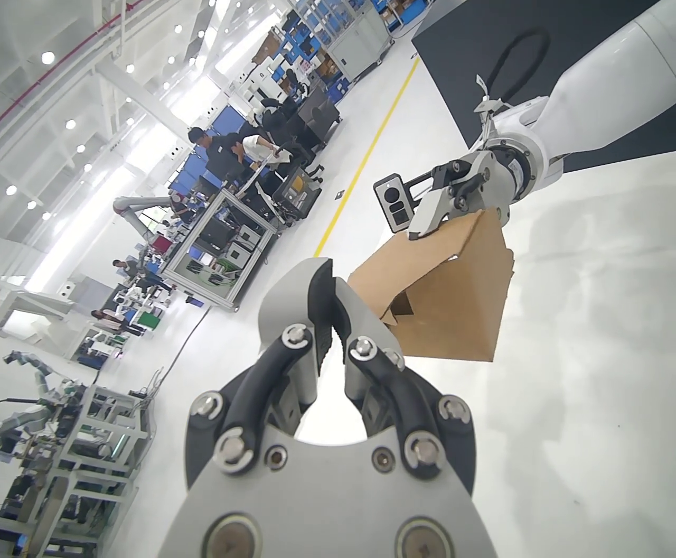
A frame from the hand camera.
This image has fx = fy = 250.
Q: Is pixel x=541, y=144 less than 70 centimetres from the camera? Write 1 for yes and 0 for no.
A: 1
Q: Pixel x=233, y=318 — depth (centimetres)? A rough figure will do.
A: 299 centimetres
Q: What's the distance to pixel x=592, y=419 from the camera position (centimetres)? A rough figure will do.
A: 26 centimetres
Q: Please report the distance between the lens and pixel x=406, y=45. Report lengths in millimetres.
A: 4100 millimetres
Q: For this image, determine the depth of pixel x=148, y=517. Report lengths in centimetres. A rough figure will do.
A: 212 centimetres
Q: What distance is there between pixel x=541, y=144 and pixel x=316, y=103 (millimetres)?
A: 4743 millimetres
